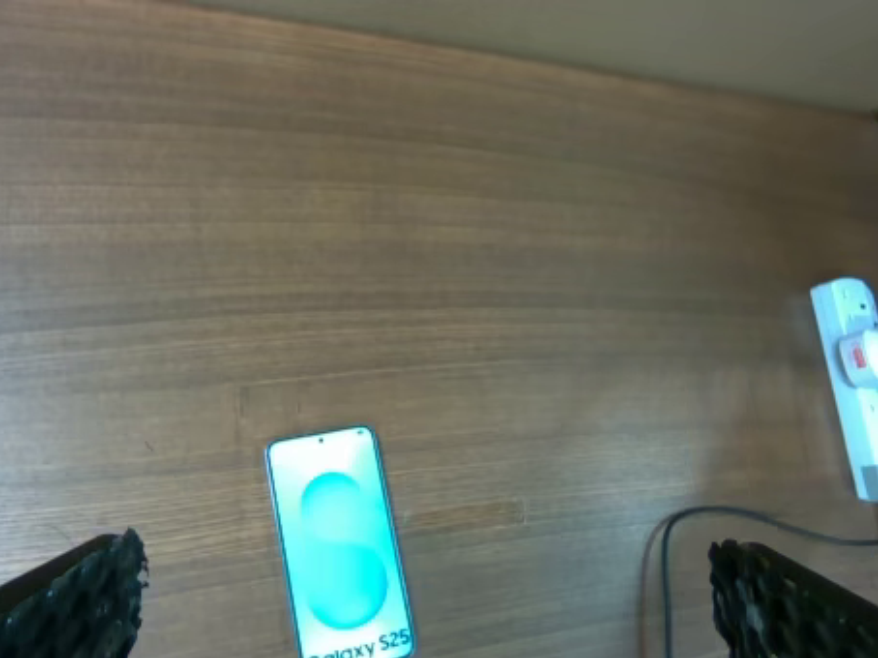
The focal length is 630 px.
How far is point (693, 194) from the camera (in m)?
0.58
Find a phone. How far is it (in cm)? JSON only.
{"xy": [323, 465], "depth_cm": 39.4}
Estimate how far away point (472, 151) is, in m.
0.50
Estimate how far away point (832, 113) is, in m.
0.68
